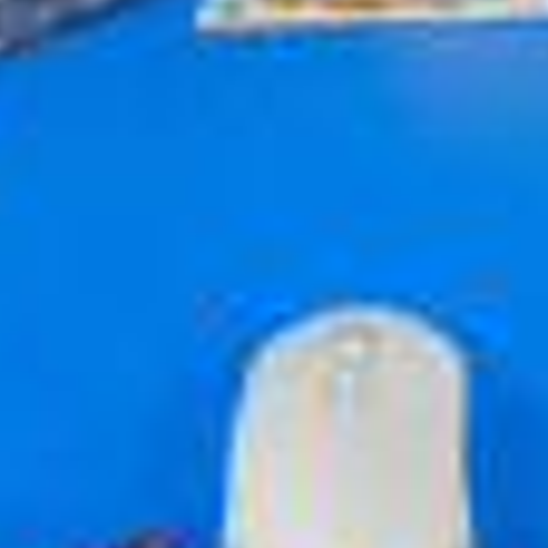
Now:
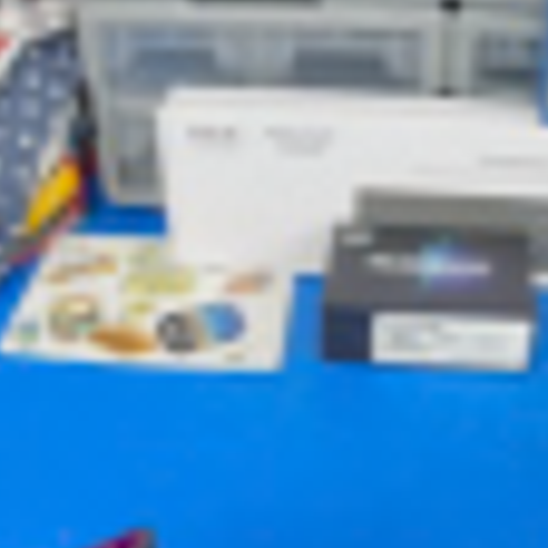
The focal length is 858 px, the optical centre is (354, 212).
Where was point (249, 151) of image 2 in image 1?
out of view
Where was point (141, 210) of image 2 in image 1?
out of view
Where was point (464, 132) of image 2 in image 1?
out of view
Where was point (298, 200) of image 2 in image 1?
out of view
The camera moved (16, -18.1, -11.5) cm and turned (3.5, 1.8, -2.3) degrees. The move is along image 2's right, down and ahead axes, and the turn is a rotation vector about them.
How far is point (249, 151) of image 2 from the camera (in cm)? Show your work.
Match in image 1: out of view, so can't triangulate
Depth ≈ 60.5 cm
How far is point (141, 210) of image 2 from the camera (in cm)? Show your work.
Match in image 1: out of view, so can't triangulate
Depth ≈ 73.3 cm
